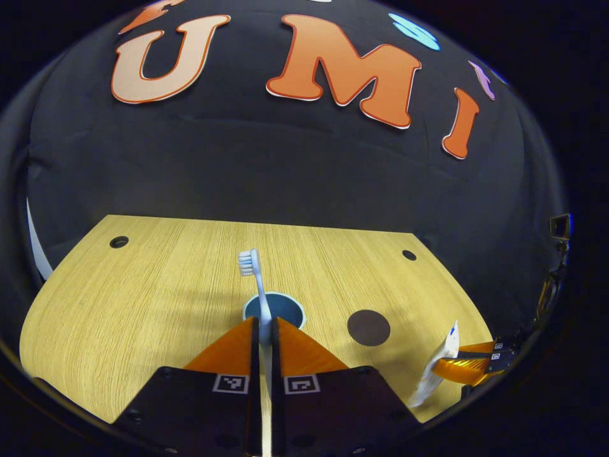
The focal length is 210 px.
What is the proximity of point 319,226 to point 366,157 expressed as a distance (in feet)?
0.845

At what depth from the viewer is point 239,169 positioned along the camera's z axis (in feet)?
1.401

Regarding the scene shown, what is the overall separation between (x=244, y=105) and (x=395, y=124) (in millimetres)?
372

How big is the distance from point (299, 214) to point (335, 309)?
300 millimetres

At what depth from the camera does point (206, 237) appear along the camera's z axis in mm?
431

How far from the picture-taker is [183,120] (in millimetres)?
317

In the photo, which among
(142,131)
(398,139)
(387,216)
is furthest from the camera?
(387,216)

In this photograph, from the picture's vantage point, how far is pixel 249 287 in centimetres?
33.7

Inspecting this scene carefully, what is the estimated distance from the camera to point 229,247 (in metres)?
0.421

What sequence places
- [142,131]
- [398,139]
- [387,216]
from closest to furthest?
[142,131]
[398,139]
[387,216]

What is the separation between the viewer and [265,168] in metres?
0.443

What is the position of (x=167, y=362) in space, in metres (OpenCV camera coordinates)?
(-0.170, 0.206, 0.166)

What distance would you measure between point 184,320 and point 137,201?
39.1 centimetres

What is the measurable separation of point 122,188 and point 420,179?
849mm

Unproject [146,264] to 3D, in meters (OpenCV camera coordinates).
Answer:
(-0.309, 0.083, 0.306)

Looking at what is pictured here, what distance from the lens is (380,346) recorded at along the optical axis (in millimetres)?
277

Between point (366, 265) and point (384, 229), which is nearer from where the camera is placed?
point (366, 265)

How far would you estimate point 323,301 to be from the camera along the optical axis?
13.75 inches

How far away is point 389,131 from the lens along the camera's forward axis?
0.443 metres

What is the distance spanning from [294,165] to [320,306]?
34.9cm

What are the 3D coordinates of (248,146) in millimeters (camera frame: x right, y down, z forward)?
(-115, -205, 400)

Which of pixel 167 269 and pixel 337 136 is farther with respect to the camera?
pixel 337 136

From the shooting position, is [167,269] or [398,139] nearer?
[167,269]
